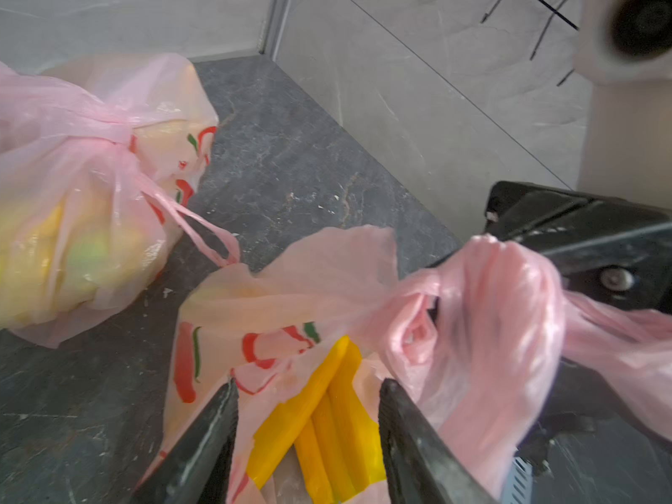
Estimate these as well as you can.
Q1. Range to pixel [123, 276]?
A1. Pixel [123, 276] lies at roughly 8.6 inches from the camera.

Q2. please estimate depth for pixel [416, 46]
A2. The picture puts pixel [416, 46] at a depth of 21.7 inches.

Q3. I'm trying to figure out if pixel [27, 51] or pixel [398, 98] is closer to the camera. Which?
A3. Comparing pixel [27, 51] with pixel [398, 98], the nearer to the camera is pixel [27, 51].

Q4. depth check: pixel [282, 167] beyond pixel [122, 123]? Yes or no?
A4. Yes.

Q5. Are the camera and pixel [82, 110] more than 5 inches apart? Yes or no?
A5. Yes.

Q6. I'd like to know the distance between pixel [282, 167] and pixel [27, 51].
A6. The Euclidean distance from pixel [282, 167] to pixel [27, 51] measures 15.1 inches.

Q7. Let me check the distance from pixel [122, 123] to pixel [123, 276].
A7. The estimated distance from pixel [123, 276] to pixel [122, 123] is 4.7 inches.

